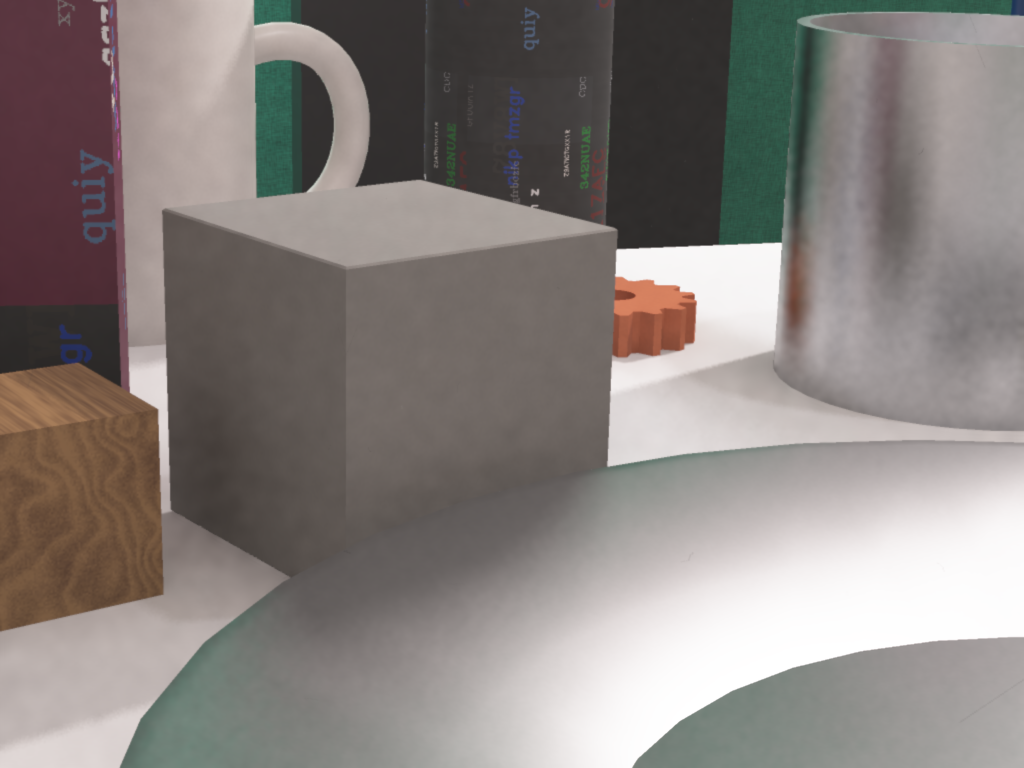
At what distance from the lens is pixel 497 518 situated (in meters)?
0.295

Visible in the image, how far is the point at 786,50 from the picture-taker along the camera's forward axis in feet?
9.960

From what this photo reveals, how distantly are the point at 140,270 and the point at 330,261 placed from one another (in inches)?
6.86

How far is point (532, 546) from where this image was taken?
290 mm

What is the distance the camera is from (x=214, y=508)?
0.331 meters

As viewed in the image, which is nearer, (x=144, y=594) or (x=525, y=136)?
(x=144, y=594)

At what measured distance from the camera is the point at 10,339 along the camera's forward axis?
0.333 m

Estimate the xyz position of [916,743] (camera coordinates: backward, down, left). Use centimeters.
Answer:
(-25.2, 5.0, -5.6)

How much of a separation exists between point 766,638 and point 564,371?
65mm

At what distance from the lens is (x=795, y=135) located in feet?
1.405

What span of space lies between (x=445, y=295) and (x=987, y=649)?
0.103 meters

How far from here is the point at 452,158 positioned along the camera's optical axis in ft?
1.665

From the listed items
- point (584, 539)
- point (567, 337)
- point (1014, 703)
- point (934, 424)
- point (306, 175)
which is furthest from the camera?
point (306, 175)

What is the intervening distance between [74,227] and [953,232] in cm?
18.8

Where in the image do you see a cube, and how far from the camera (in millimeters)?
[377, 359], 294 millimeters

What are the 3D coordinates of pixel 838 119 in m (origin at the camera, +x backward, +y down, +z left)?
(-0.409, -0.059, -0.073)

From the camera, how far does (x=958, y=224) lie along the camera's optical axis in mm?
396

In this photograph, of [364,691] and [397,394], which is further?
[397,394]
